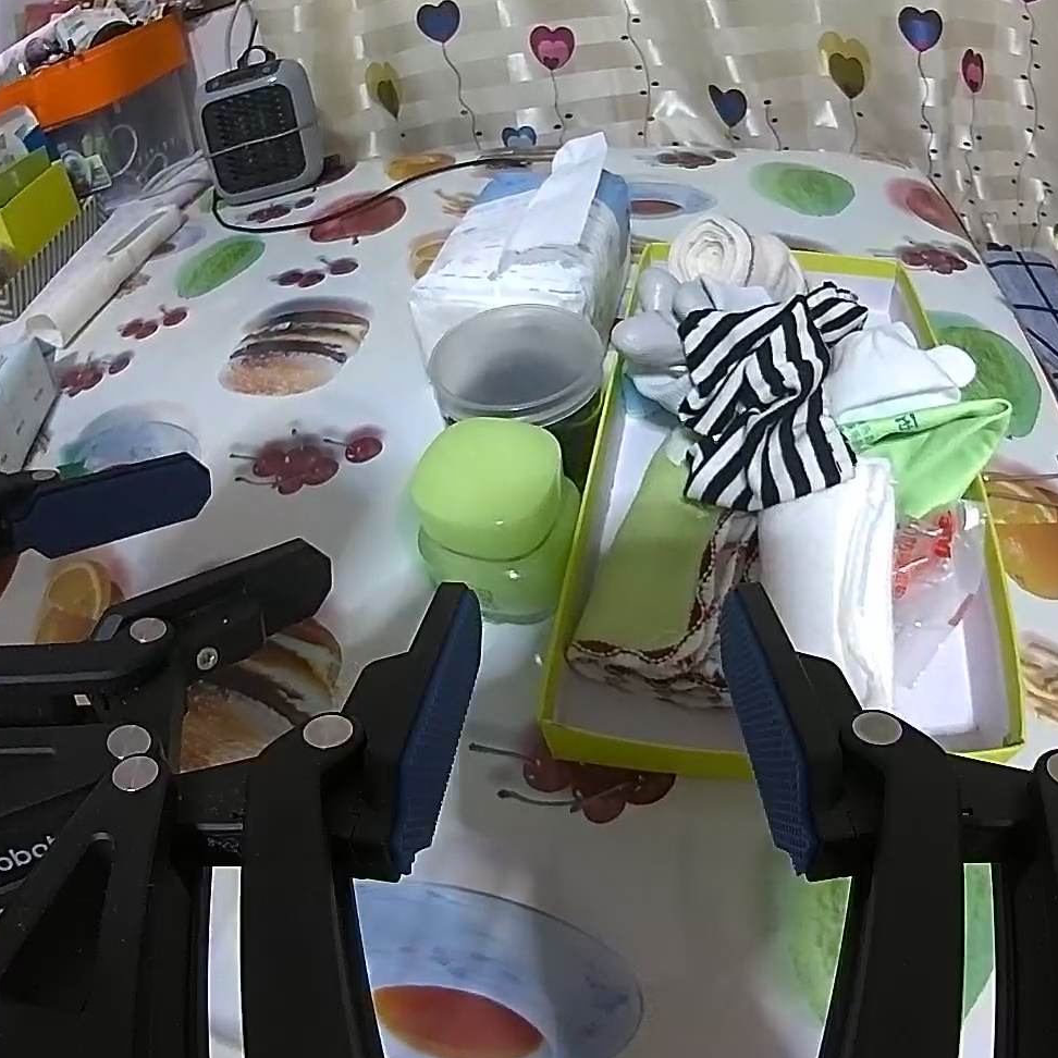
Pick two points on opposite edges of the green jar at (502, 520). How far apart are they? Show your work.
True size ≈ 5.4 cm
Opposite edges: (412, 503), (573, 535)
Size in pixels = √((573 - 412)² + (535 - 503)²) = 164 px
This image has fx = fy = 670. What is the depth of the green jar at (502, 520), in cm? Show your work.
Depth = focal length × true size / size in pixels = 670 × 5.4 / 164 = 22.1 cm
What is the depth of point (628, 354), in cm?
23.9
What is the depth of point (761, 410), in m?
0.213
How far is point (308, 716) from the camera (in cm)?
21.5
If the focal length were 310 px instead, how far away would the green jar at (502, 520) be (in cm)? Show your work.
Depth = focal length × true size / size in pixels = 310 × 5.4 / 164 = 10.2 cm
